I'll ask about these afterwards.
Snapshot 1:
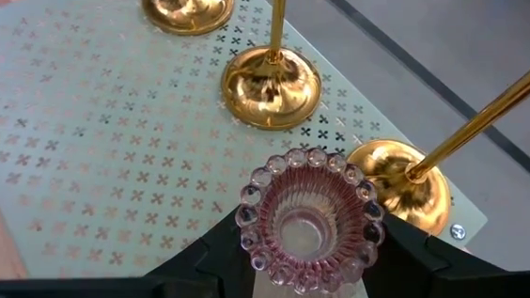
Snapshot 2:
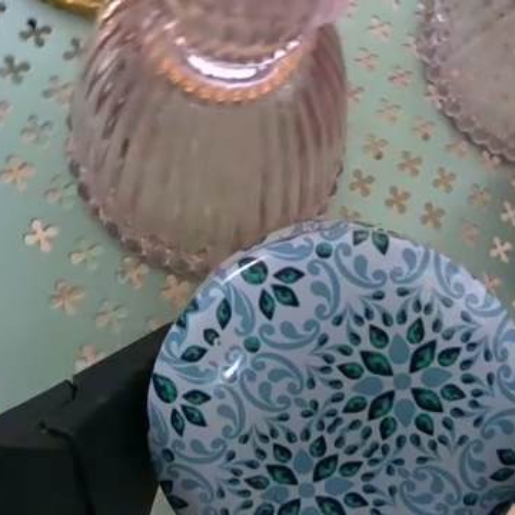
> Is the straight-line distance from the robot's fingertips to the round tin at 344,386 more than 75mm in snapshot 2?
No
